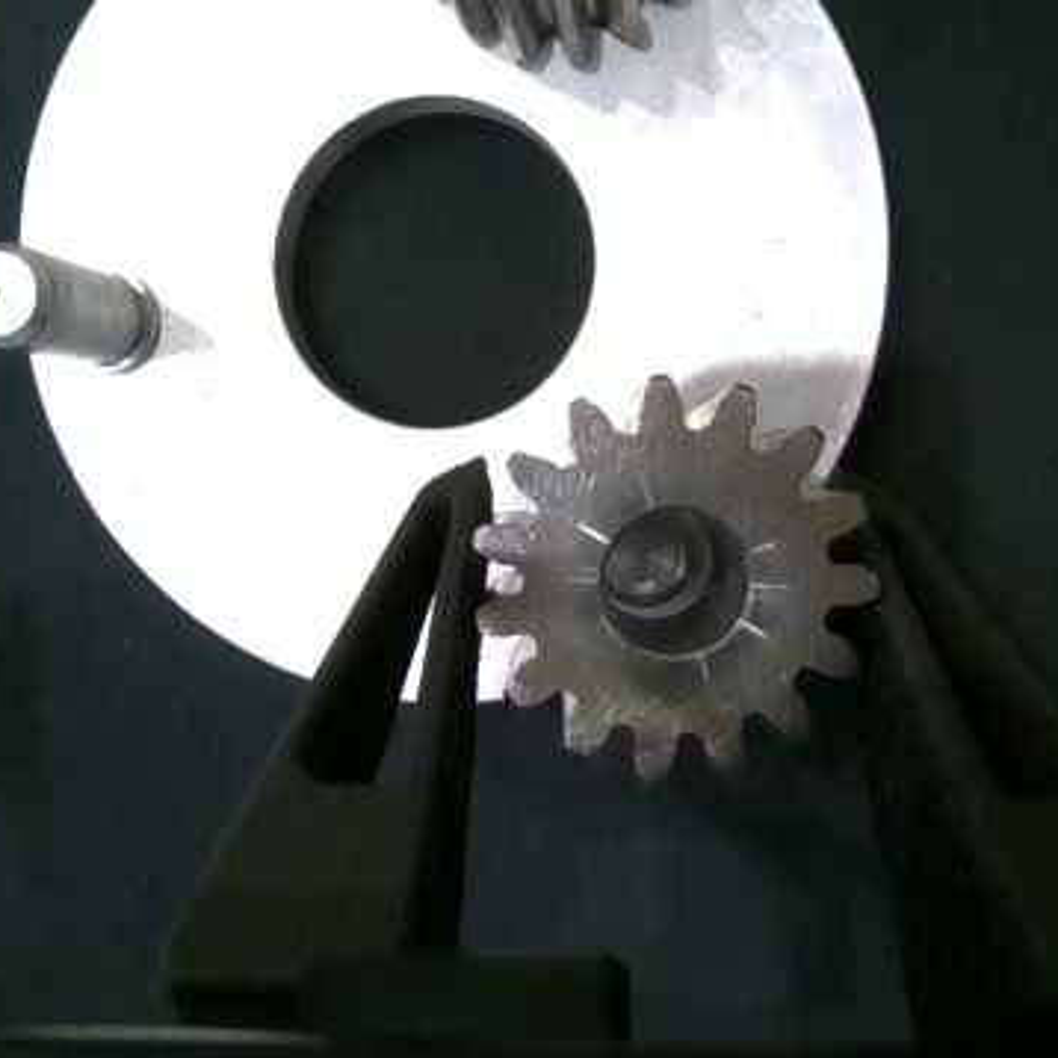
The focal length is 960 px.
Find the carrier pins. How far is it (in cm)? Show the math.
Position in the image: (42, 302)
Endpoints: (50, 353), (69, 263)
Size in pixels = sqrt((69 - 50)**2 + (353 - 263)**2) = 92 px
True size ~ 1.3 cm
Depth = focal length * true size / size in pixels = 960 * 1.3 / 92 = 13.6 cm
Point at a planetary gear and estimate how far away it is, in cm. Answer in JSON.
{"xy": [669, 577], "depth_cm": 10.0}
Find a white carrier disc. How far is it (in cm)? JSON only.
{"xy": [161, 506], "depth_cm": 15.5}
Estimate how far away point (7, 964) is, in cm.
17.3
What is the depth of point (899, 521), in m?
0.108
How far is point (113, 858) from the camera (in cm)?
16.9
